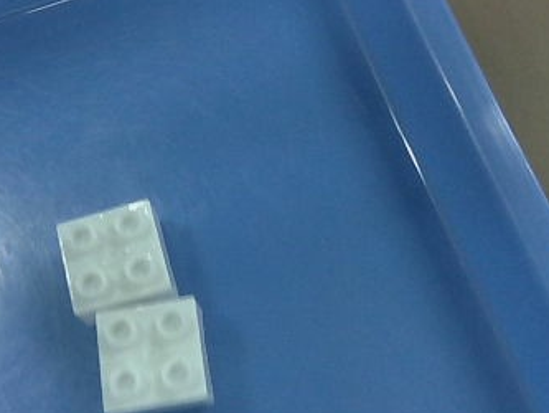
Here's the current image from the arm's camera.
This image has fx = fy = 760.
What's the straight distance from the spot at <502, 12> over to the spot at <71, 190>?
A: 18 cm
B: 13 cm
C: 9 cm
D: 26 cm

A

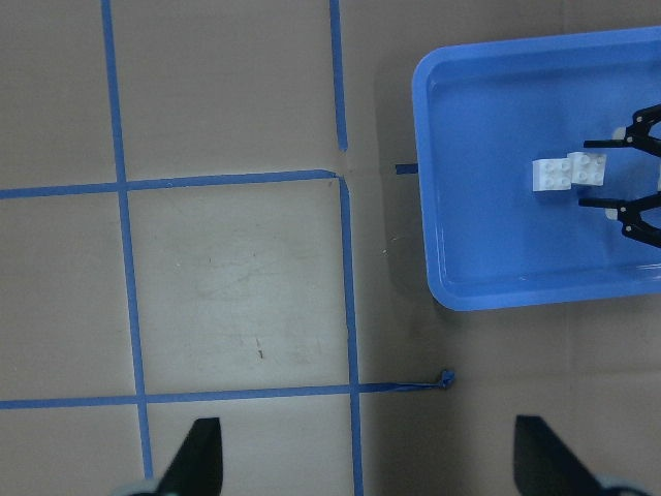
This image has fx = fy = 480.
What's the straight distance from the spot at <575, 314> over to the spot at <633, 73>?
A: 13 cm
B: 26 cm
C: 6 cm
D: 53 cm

B

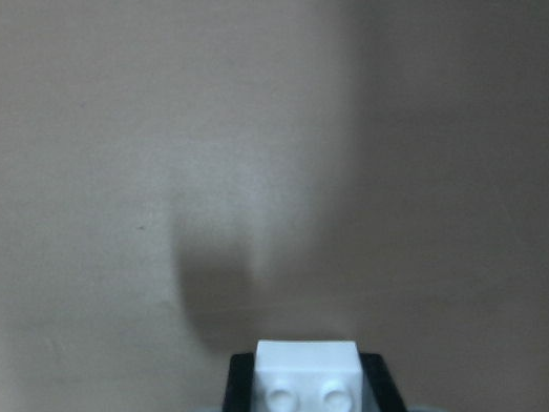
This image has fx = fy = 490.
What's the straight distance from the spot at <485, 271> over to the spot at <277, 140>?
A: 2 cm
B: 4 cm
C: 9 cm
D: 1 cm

C

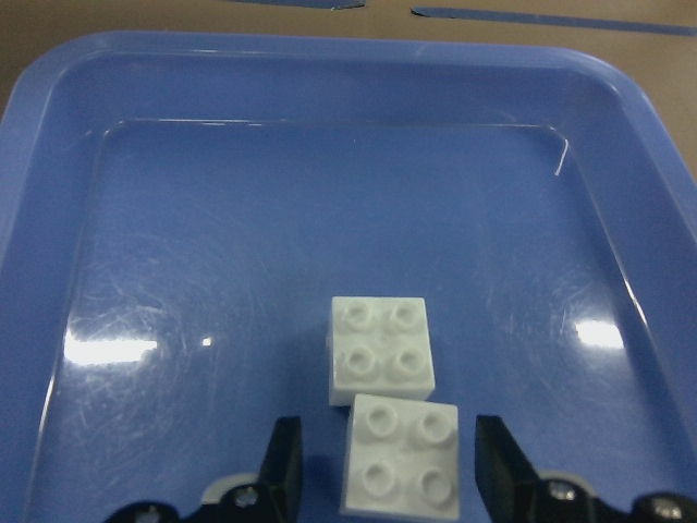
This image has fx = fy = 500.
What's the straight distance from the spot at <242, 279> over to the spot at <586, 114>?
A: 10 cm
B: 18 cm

B

